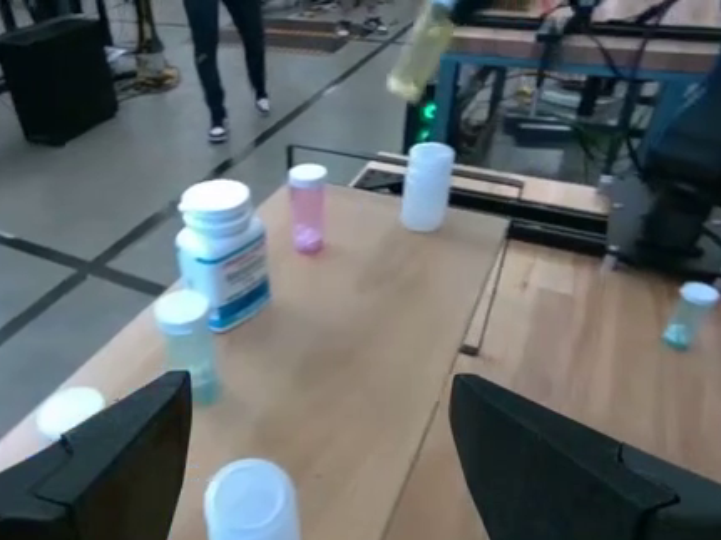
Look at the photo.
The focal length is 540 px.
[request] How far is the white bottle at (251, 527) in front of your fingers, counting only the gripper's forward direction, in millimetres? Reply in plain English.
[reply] The axial distance from the jaws to the white bottle at (251, 527) is 47 millimetres.
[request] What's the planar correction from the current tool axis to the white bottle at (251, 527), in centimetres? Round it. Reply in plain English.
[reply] The alignment correction needed for the white bottle at (251, 527) in gripper coordinates is 2 centimetres left and 8 centimetres down.
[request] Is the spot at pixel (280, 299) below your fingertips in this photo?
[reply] No.
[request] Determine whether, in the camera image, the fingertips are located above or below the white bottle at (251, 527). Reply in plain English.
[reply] In the camera image, the fingertips are above the white bottle at (251, 527).
